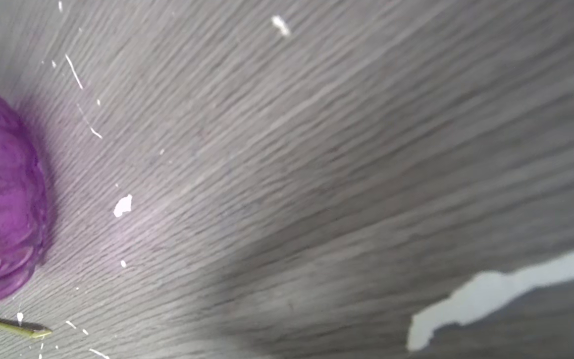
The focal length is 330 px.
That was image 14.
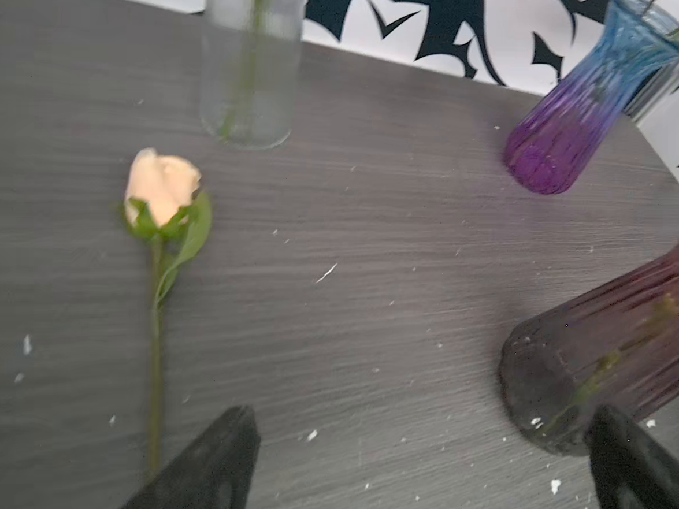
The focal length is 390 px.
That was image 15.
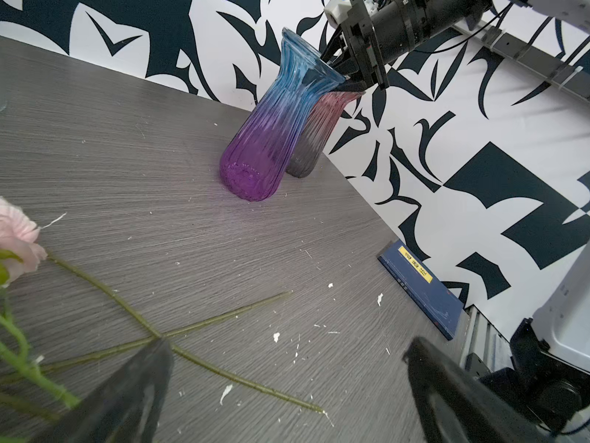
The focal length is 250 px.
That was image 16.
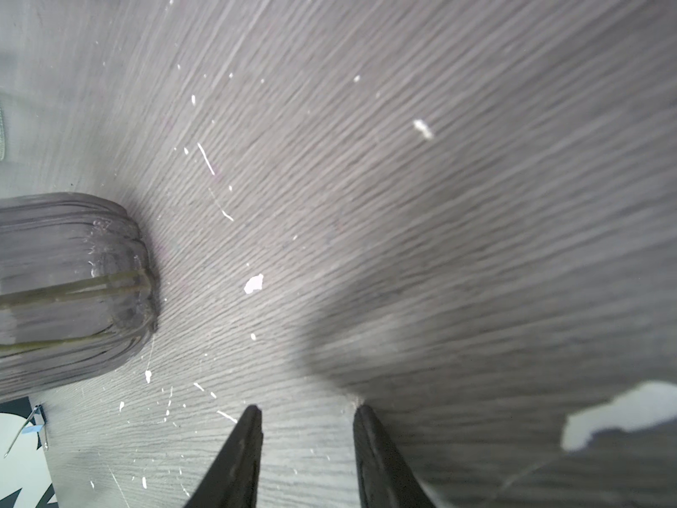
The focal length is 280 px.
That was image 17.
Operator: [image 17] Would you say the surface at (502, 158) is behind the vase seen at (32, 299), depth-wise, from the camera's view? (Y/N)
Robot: N.
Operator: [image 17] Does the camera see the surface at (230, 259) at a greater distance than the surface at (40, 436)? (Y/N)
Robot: N.
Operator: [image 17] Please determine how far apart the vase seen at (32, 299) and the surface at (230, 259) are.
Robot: About 10.1 centimetres.
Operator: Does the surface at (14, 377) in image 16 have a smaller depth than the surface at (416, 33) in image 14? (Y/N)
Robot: N.
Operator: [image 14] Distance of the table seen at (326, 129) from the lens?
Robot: About 8.4 centimetres.
